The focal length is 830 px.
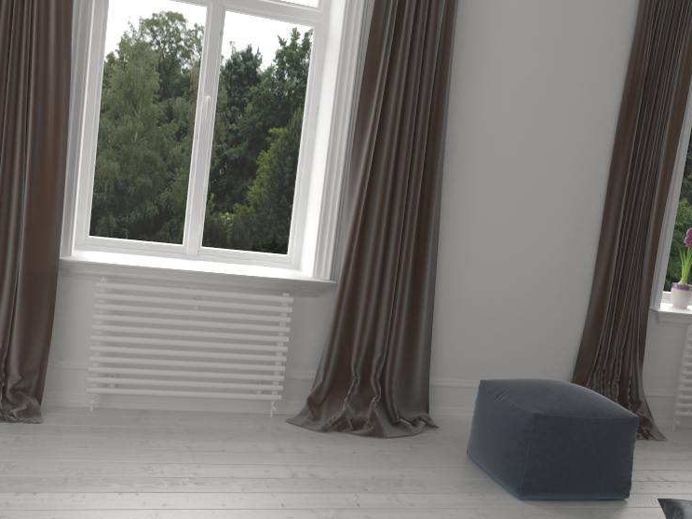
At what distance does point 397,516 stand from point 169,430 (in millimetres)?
1164

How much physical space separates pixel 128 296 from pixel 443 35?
1890mm

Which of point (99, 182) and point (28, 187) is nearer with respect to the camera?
point (28, 187)

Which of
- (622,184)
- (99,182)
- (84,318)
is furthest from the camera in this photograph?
(622,184)

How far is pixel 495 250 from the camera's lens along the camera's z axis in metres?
4.27

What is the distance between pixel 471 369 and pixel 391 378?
0.56 m

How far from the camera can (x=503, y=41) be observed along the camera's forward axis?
13.6ft

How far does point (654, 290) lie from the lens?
15.0 ft

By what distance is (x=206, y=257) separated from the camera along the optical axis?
4195mm

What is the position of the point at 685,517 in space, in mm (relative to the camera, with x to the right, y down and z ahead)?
(1245, 947, 2967)

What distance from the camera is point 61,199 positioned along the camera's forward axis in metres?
3.56

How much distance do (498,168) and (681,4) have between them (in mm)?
1296

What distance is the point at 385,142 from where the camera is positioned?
391 centimetres

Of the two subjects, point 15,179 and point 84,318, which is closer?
point 15,179

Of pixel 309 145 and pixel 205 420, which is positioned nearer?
pixel 205 420

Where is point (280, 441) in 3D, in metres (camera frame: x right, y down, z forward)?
(-0.29, 0.80, 3.64)

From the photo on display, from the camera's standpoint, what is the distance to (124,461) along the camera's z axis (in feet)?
10.4

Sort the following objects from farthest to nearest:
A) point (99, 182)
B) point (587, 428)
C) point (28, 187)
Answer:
point (99, 182)
point (28, 187)
point (587, 428)

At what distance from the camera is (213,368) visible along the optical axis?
3944 mm

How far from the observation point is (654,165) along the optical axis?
4387mm

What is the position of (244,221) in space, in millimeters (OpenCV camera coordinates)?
(-519, -195, 4257)

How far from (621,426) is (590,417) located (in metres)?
0.15

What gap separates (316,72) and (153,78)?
80 cm
